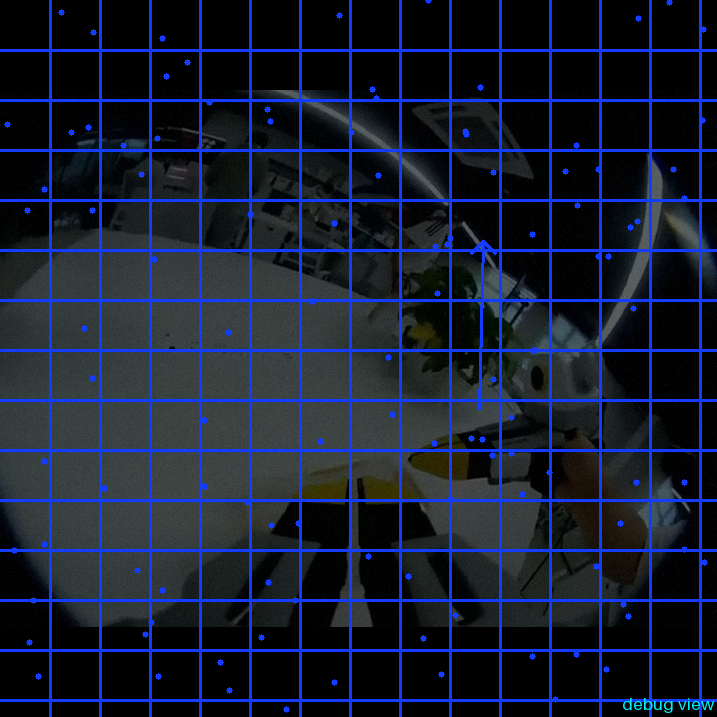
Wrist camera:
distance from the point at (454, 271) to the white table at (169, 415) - 66.9 centimeters
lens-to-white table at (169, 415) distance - 20.6 centimeters
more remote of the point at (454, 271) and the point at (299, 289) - the point at (299, 289)
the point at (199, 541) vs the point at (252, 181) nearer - the point at (199, 541)
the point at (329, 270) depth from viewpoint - 267.3 centimeters
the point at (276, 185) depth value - 351.4 centimeters
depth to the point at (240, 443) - 24.0 centimeters
